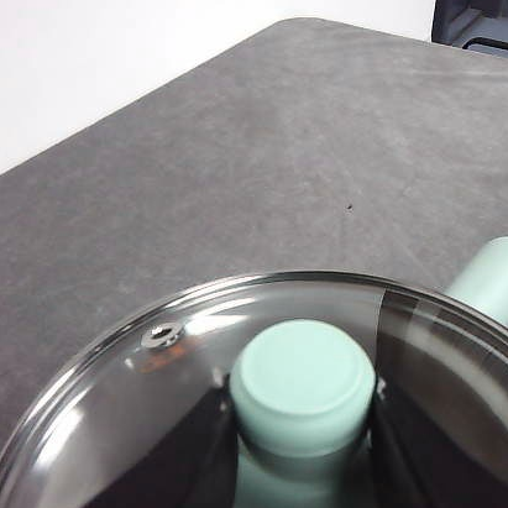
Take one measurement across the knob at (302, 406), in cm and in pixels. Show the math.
Physical size ~ 3.0 cm
Edges: (302, 320), (302, 457)
Apparent size = 457 - 320 = 137 px
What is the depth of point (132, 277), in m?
0.40
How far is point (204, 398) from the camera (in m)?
0.11
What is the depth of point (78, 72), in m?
0.53
